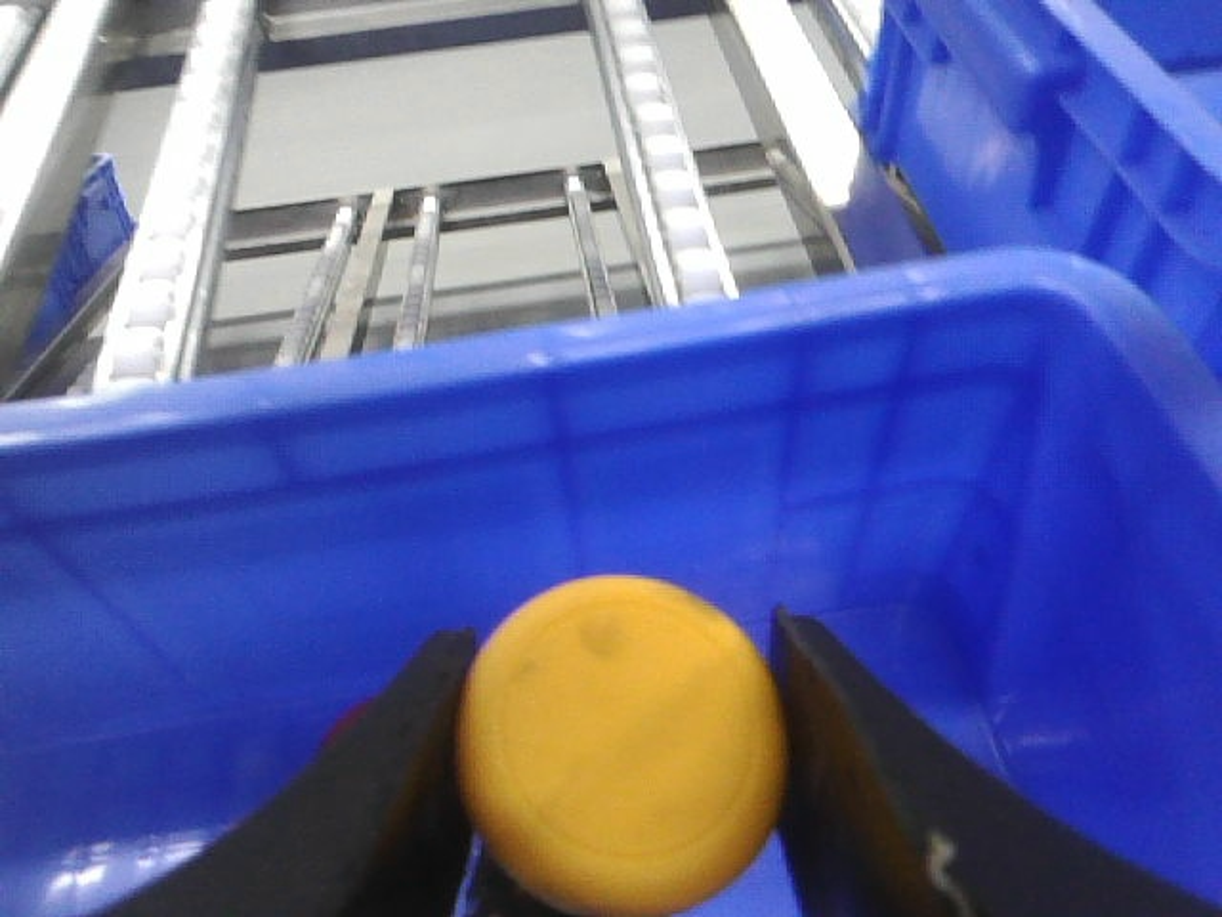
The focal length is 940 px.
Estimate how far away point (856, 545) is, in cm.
31.6
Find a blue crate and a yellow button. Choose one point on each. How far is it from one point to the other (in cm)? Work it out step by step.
Blue crate: pixel (951, 457), depth ~ 28.6 cm
Yellow button: pixel (621, 730), depth ~ 10.1 cm
Difference across the image ~ 10.6 cm
Depth difference = 28.6 - 10.1 = 18.5 cm
Total distance = sqrt(difference across the image**2 + depth difference**2) = sqrt(10.6**2 + 18.5**2) = 21.3 cm
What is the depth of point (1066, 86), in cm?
33.1
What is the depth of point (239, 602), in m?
0.286
